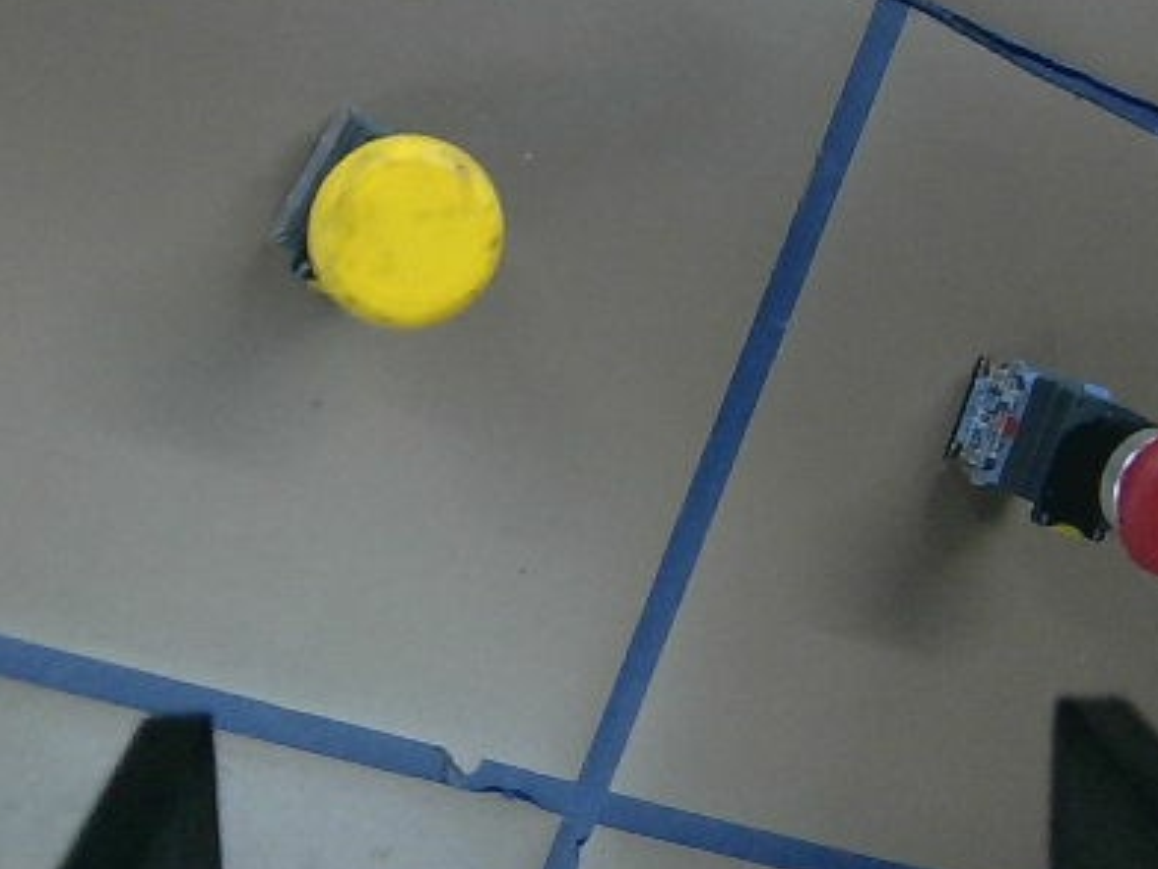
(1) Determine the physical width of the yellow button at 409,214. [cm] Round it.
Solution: 4 centimetres.
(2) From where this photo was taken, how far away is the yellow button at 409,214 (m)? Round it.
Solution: 0.26 metres.
